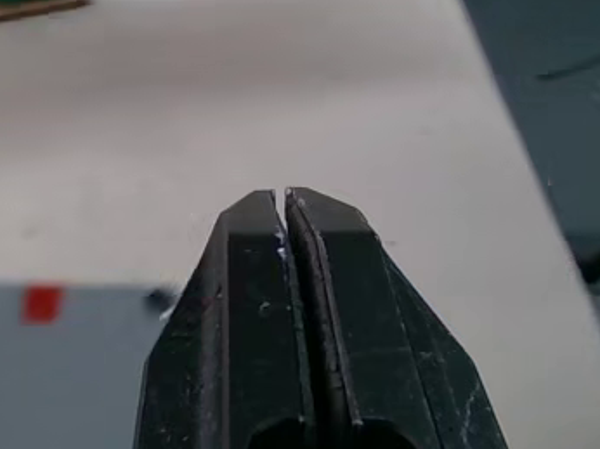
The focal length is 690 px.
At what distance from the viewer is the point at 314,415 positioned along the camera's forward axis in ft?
0.206

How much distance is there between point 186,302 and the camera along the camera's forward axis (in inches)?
2.85

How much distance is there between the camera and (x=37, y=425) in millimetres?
138

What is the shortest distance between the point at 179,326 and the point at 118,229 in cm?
17.1

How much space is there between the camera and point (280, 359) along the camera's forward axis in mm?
64

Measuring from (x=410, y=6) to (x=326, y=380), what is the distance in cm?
30.0

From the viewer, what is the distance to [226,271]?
7.2cm

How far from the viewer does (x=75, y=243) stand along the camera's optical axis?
22.6 centimetres

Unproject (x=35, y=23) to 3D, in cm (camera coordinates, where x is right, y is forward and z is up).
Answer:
(-12.2, 29.5, 9.2)

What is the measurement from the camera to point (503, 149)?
0.916ft

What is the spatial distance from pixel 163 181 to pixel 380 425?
0.649 ft

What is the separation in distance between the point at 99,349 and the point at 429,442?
0.105m

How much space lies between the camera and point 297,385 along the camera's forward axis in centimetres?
6.2

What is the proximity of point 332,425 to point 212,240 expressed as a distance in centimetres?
2.6

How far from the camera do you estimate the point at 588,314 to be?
0.774 ft

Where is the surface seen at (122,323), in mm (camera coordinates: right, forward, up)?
(-41, 155, -23)

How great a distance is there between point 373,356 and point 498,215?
8.03 inches

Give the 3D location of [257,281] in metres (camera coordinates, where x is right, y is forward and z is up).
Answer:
(-0.005, 0.071, -0.006)
